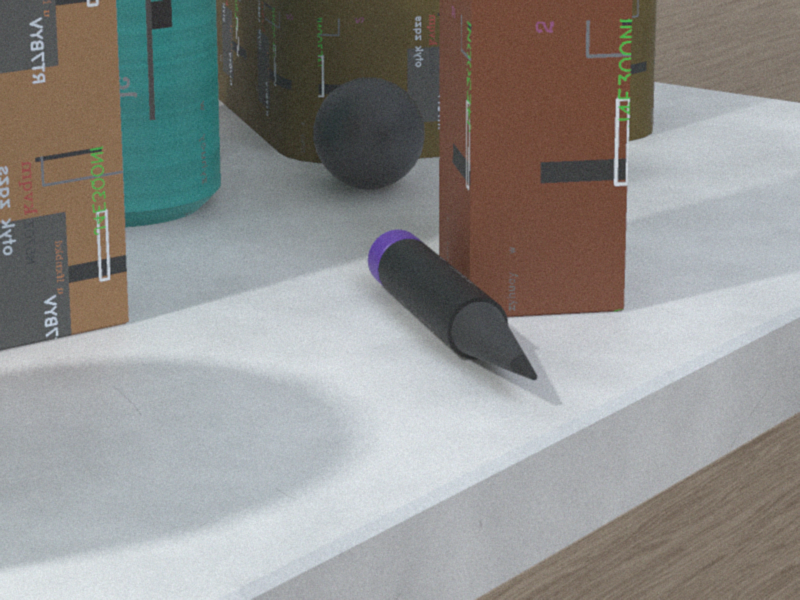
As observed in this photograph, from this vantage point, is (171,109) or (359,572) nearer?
(359,572)

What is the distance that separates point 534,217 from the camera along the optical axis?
572mm

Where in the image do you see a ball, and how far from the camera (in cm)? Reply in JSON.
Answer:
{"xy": [369, 133], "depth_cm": 68.1}

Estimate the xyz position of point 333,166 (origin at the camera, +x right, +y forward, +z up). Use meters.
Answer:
(-0.020, 0.690, 0.040)

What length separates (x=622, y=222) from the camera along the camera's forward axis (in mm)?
576

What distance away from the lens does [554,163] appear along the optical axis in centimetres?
56.8

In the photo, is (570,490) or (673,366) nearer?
(570,490)

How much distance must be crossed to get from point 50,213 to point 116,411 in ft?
0.207

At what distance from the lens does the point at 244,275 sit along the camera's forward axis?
0.615 meters

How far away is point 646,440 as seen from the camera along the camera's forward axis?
1.751 feet

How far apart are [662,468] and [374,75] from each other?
223 mm

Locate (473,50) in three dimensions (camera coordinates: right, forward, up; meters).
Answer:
(0.018, 0.557, 0.060)

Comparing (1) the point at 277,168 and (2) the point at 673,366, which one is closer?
(2) the point at 673,366

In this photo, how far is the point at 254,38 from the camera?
0.762 metres

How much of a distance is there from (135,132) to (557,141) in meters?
0.138

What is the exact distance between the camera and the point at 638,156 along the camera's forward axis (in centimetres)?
73.9

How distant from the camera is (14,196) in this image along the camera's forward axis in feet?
1.795

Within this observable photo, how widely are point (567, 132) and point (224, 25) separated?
0.261 metres
